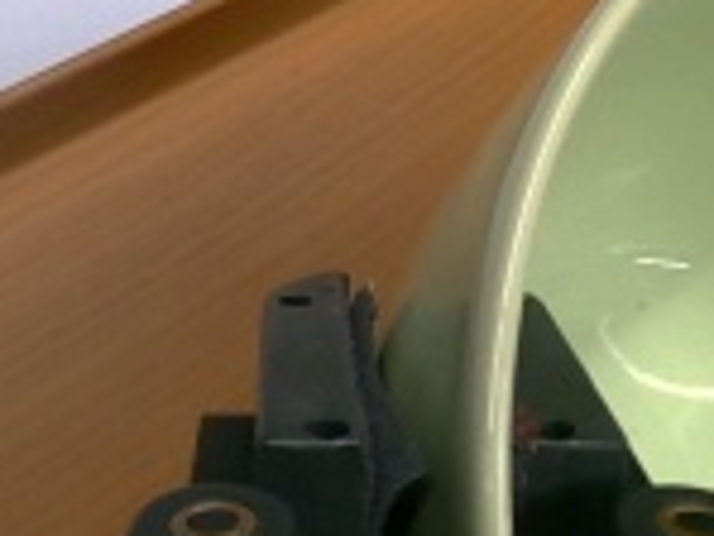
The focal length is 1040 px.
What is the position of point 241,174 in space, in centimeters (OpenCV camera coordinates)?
(-2.0, -1.6, 17.9)

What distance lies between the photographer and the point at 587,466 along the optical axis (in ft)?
0.265

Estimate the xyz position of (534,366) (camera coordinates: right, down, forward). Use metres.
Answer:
(0.016, 0.009, 0.094)

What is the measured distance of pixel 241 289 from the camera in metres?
0.172

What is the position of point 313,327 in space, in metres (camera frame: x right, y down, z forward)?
(-0.004, 0.006, 0.101)

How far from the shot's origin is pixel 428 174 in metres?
0.191

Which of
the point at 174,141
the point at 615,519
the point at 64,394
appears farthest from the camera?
the point at 174,141

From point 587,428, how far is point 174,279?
9.7 centimetres

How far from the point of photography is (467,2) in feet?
0.683

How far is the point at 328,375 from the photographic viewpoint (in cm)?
9.1

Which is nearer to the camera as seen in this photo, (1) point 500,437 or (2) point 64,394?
(1) point 500,437

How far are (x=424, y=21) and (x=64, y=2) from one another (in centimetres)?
6.7

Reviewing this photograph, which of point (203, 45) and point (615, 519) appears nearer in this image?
point (615, 519)

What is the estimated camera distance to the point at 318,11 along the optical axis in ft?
0.640

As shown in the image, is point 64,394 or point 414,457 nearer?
point 414,457

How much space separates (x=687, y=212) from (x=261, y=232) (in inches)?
2.81

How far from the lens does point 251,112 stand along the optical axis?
0.603 ft

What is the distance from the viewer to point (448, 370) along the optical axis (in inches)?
3.32

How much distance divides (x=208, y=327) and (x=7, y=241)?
0.113 ft

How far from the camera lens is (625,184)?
0.562ft

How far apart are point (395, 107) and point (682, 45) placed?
0.196 ft

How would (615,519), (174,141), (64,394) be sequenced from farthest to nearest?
(174,141), (64,394), (615,519)

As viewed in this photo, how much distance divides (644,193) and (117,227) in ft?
0.283
